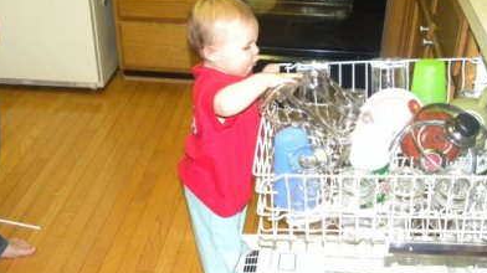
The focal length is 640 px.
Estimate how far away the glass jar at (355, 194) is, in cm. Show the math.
Opposite edges: (352, 168), (354, 226)
Actual size ≈ 8.6 cm
Apparent size = sqrt((354 - 352)^2 + (226 - 168)^2) = 58 px
Distance from the camera = focal length * actual size / apparent size = 640 * 8.6 / 58 = 94.9 cm
